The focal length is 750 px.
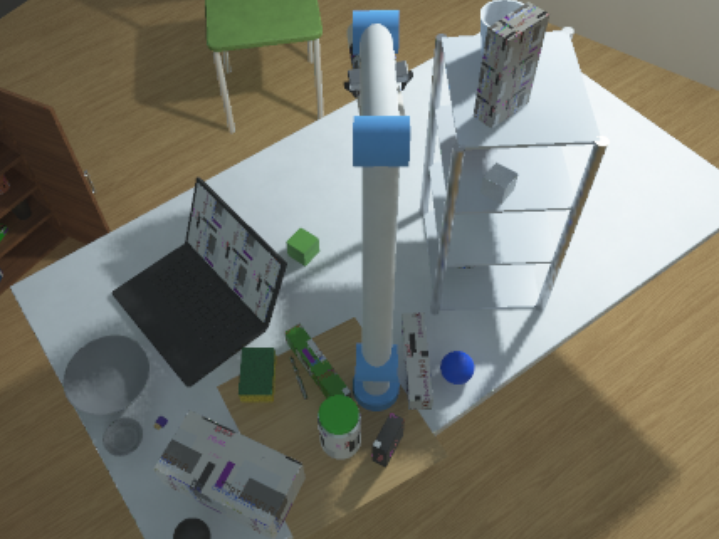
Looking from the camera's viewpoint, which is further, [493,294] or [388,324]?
[493,294]

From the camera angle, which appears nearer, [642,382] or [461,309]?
[461,309]

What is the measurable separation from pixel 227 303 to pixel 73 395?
0.370 metres

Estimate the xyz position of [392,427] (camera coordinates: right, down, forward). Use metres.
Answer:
(0.059, 0.290, 1.381)

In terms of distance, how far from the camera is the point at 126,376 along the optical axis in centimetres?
152.4

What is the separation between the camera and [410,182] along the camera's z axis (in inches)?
71.55

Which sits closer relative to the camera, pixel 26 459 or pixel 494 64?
pixel 494 64

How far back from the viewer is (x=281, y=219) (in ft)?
5.767

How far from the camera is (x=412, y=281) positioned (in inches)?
65.27

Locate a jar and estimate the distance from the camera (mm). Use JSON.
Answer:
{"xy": [340, 427], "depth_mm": 1327}

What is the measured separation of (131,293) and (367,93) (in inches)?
31.94

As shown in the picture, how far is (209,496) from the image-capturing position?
130.6cm

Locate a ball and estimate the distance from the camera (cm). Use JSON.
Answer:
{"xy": [192, 538], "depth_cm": 128.6}

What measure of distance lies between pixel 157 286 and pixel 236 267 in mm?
199

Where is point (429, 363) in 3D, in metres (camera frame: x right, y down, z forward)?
(0.137, 0.186, 1.497)

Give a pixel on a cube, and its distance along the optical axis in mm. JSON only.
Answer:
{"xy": [498, 183], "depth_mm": 1311}

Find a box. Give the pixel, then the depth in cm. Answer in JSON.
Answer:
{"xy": [417, 361], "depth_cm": 149.9}

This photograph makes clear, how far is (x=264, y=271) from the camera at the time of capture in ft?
4.971

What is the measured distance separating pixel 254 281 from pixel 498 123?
0.612 m

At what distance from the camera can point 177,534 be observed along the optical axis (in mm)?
1294

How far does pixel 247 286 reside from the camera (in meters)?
1.576
